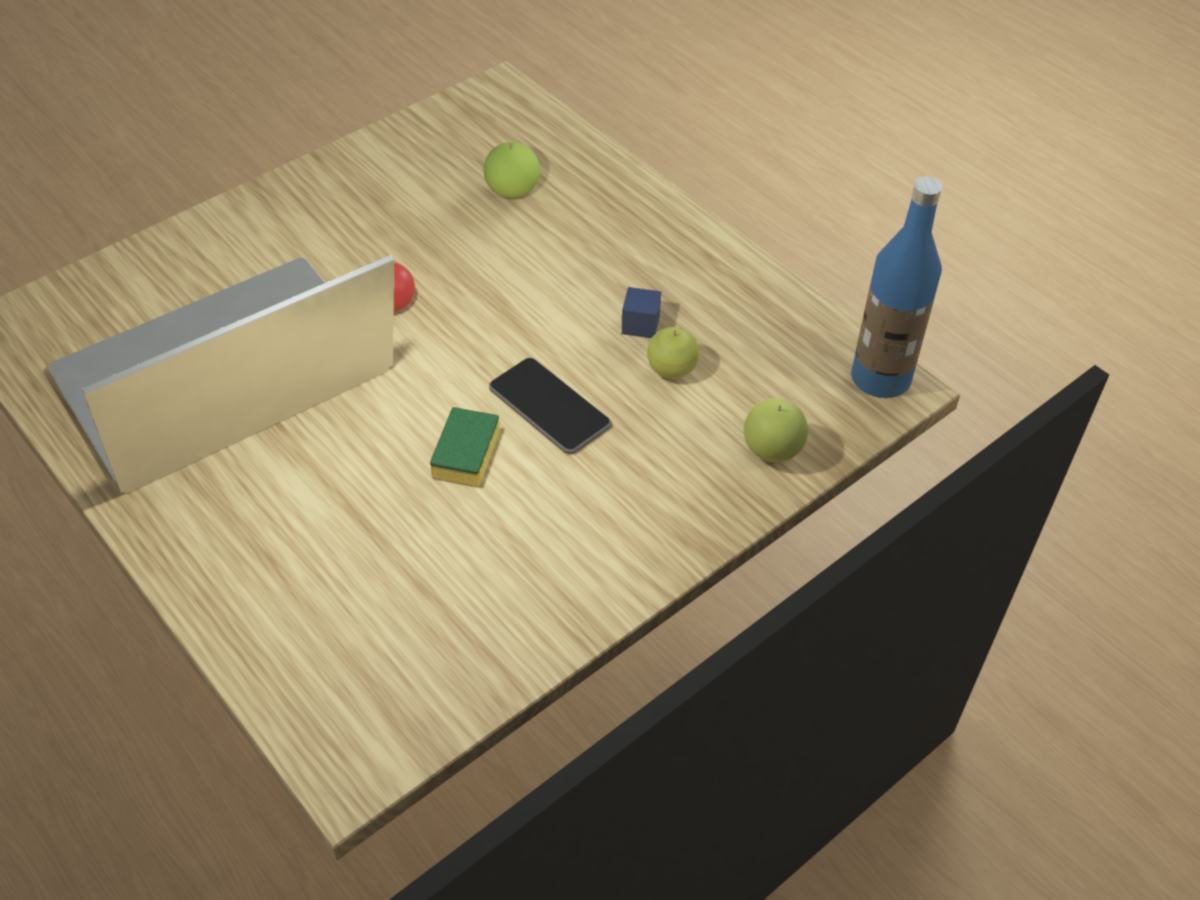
hey which is further back, the sponge at (465,446) or point (307,147)
Answer: Point (307,147) is deeper.
Please report the distance between the lens and the block at (641,312).
Answer: Somewhere near 170 cm.
The bottle at (900,300) is how far from the camera?
Answer: 154 cm or so.
farther from camera: point (575,704) or point (662,345)?
Answer: Point (575,704).
From where this photo was taken, how far away is point (772,559)?
Answer: The camera is 231 cm from point (772,559).
Is it the case that point (98,118) lies farther from the camera than point (179,455)? (yes/no)
Answer: Yes
How far does the phone at (550,405) lie from the point of view of this shot?
Answer: It's 164 cm away.
